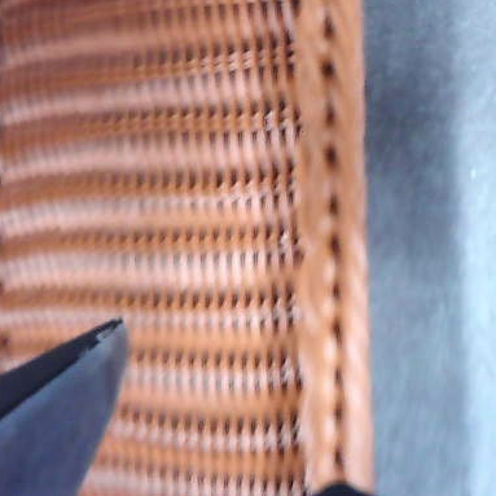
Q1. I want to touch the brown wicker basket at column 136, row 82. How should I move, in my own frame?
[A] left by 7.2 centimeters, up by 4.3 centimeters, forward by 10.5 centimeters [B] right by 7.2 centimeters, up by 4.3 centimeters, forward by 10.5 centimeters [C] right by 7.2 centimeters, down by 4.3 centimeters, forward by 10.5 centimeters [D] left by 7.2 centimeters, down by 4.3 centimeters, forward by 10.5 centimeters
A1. A

